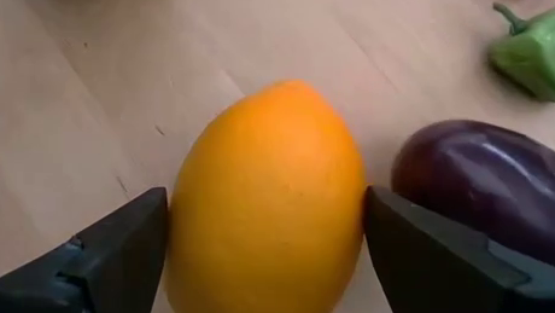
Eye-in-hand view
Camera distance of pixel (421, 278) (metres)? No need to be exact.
0.08 metres.
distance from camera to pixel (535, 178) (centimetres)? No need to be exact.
11 centimetres.
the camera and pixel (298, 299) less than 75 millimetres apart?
No.
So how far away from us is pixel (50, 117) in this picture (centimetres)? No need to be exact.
14 centimetres.
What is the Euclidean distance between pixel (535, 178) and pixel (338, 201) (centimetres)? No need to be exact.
5 centimetres.
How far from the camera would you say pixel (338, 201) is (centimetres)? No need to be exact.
10 centimetres.
